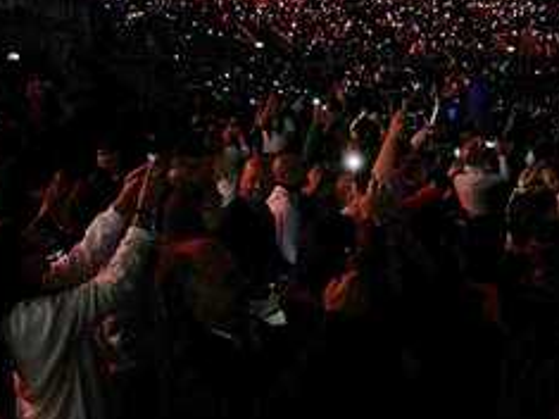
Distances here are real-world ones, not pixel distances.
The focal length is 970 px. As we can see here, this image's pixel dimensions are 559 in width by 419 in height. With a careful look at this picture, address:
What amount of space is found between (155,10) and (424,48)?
803 cm

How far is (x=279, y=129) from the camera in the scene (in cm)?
1302

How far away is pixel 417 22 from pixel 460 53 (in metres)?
2.40

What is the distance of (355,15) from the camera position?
3044cm

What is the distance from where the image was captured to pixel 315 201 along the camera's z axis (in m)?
7.03

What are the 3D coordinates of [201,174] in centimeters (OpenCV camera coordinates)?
(-47, -22, 610)

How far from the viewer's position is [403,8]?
106 ft

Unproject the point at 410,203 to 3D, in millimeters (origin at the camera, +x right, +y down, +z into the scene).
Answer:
(777, -34, 5733)

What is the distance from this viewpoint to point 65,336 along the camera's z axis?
4.56 m

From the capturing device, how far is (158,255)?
15.6 feet

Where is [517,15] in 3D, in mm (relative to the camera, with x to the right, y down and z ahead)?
(8500, -6955, 33544)

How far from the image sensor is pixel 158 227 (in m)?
5.26

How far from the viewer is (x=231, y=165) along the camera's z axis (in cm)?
1009

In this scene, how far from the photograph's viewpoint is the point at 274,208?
722 centimetres
